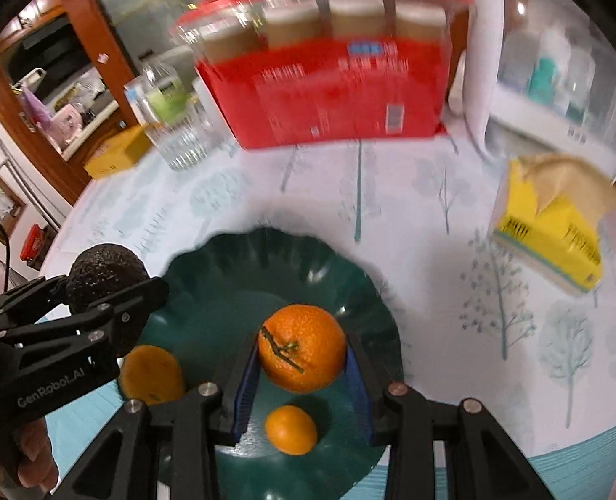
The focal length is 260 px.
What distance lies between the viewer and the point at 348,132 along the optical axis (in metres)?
0.30

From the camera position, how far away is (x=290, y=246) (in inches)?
8.33

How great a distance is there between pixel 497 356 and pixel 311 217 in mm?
215

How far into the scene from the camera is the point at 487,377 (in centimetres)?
14.6

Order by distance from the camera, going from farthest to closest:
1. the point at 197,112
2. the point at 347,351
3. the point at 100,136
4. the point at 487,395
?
the point at 100,136, the point at 197,112, the point at 487,395, the point at 347,351

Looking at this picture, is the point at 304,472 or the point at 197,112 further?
the point at 197,112

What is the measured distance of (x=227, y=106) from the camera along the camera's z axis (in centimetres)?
26.5

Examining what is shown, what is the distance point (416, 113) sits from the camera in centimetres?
26.2

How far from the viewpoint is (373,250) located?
224mm

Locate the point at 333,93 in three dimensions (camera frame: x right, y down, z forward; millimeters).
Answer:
(29, -175, 247)

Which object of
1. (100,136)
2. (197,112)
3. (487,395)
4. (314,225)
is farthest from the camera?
(100,136)

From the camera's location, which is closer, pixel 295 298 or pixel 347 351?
pixel 347 351

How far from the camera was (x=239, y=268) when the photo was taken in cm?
22.0

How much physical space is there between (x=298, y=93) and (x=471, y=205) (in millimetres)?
222

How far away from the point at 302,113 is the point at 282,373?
0.912 ft

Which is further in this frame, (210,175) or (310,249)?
(210,175)

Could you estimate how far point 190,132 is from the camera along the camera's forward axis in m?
0.33

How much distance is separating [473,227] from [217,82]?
310 millimetres

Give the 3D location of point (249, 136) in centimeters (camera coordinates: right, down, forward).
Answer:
(-7.6, -15.2, 31.1)

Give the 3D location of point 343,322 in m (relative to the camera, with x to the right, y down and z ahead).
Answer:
(0.027, 0.053, 0.181)

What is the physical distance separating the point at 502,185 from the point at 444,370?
20.9 cm

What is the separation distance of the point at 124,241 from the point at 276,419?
0.31 meters

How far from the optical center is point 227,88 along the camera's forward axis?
236 mm
